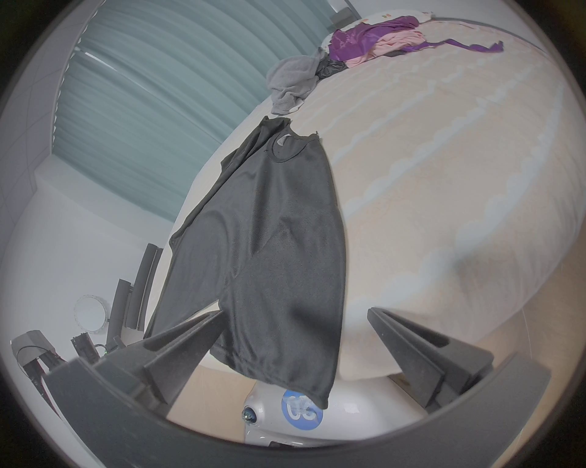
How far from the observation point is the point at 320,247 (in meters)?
0.130

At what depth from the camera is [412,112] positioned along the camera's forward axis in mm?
121

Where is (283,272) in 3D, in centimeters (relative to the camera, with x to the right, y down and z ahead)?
(-0.8, 3.5, 14.2)

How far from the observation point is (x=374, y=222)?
111 mm

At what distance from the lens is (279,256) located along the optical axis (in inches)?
6.07

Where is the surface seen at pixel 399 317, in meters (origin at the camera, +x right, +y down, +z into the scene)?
(0.059, 0.046, 0.070)

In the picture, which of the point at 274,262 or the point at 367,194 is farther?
the point at 274,262

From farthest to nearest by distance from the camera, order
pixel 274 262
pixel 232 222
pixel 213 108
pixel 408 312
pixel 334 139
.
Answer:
pixel 213 108 > pixel 232 222 > pixel 334 139 > pixel 274 262 > pixel 408 312

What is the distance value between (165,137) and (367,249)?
2.113 m

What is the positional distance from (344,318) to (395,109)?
232mm

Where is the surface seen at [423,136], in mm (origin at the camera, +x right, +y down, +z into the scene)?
(122, -91, 105)

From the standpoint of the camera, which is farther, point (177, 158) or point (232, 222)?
point (177, 158)

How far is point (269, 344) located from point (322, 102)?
0.407 meters

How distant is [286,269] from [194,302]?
0.710 feet

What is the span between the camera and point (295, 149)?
23.4 cm

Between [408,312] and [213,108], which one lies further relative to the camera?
[213,108]

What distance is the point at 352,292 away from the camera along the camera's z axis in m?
0.101

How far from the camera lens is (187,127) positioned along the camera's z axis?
1.239 metres

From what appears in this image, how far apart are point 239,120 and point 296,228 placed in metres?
1.714

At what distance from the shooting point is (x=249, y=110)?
1.263 m

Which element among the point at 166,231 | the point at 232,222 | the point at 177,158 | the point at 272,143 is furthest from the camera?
the point at 166,231

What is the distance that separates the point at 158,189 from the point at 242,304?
251.2 cm

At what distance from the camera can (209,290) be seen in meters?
0.224
